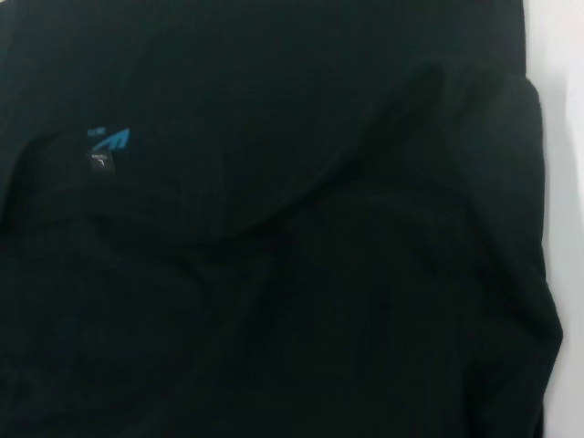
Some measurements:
far object point <187, 199> vs point <406, 353>	Point <187, 199>
far object point <175, 256> vs point <79, 208>	Point <79, 208>
point <276, 96> range from camera	33.5 cm
estimated 3D distance, point <175, 256> to point <187, 199>	3.6 cm
